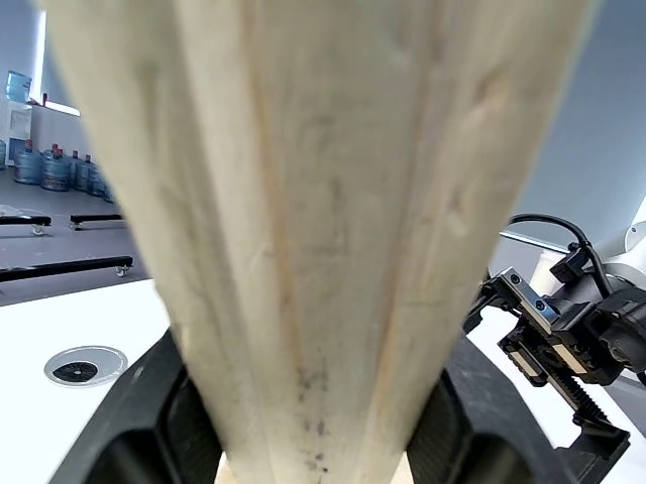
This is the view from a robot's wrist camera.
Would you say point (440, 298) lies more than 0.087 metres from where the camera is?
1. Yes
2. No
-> 2
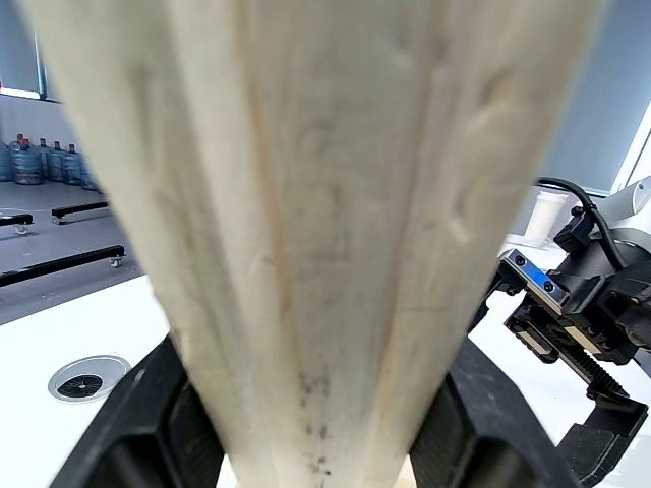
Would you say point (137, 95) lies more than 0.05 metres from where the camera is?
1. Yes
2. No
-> 2
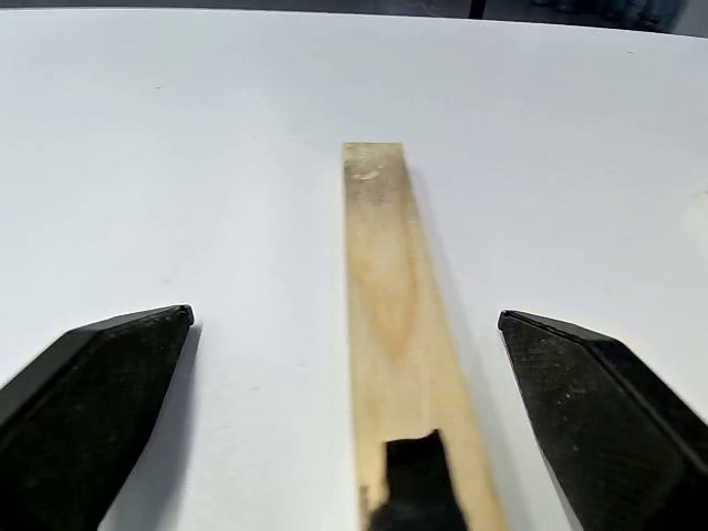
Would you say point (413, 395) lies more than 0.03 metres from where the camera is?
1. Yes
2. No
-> 1
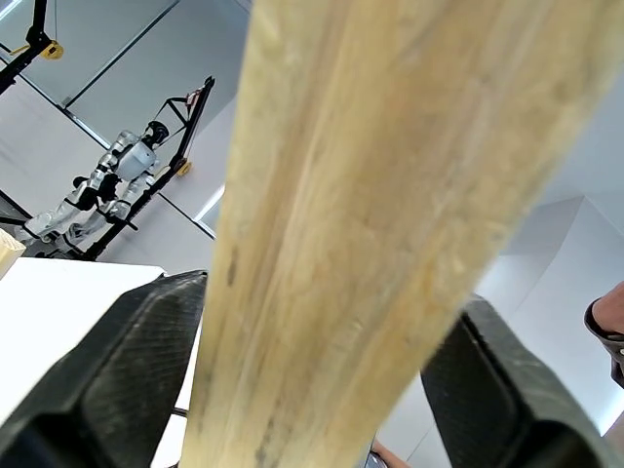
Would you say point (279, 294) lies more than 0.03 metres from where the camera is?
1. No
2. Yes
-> 2
